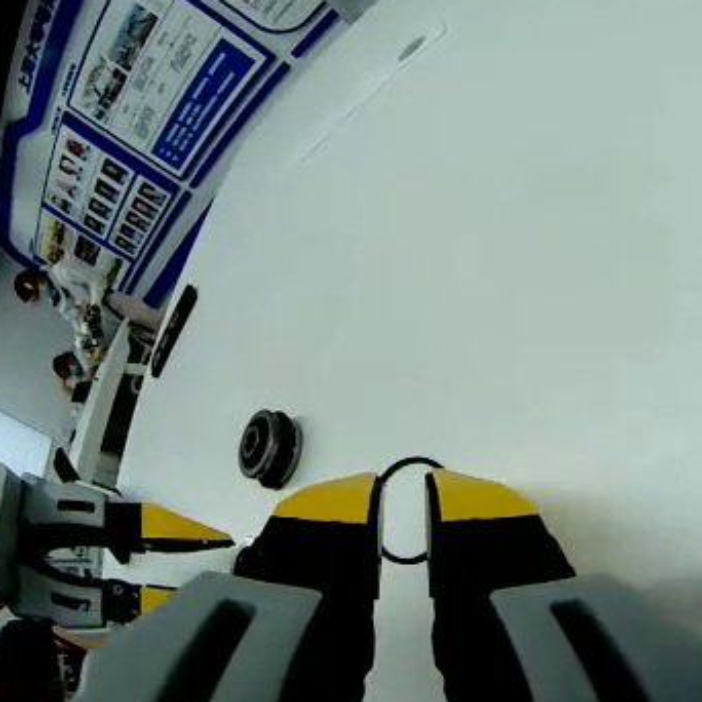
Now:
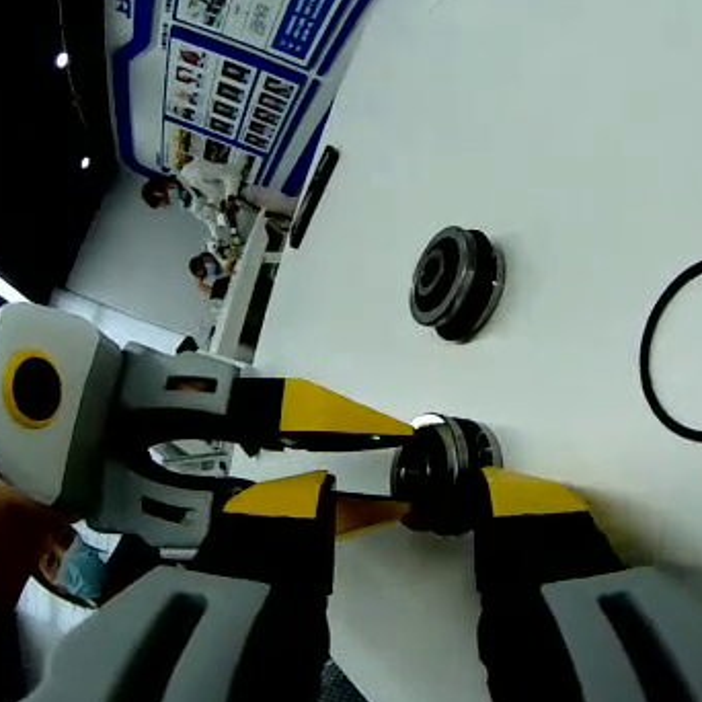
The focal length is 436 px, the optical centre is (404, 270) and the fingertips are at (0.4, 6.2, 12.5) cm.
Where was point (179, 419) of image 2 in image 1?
[69, 531]
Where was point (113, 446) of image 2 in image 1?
[23, 552]
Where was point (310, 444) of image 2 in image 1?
[164, 547]
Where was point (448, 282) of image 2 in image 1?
[262, 449]
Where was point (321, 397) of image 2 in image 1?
[169, 517]
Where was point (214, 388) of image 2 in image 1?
[93, 509]
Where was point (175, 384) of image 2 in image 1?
[64, 506]
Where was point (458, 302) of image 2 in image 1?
[268, 465]
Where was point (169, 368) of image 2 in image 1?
[58, 494]
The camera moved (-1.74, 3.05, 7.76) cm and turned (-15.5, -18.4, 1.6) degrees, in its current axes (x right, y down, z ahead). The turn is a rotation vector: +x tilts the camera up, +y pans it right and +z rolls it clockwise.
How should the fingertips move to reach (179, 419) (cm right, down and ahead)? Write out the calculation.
Match in image 1: (69, 531)
Lens distortion: too large to triangulate
Depth by eye ≈ 14.3 cm
Right of the camera ≈ -8.6 cm
Down from the camera ≈ 5.7 cm
Offset = (right, down, depth) - fingertips = (-8.6, 5.7, 14.3) - (0.4, 6.2, 12.5) = (-9.0, -0.5, 1.8) cm
Between the fingers? no
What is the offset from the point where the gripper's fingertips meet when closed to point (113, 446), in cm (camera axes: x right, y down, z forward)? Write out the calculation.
Match in image 1: (23, 552)
Lens distortion: too large to triangulate
Depth by eye ≈ 13.4 cm
Right of the camera ≈ -11.5 cm
Down from the camera ≈ 7.0 cm
Offset = (right, down, depth) - fingertips = (-11.5, 7.0, 13.4) - (0.4, 6.2, 12.5) = (-11.9, 0.8, 0.9) cm
Between the fingers? no
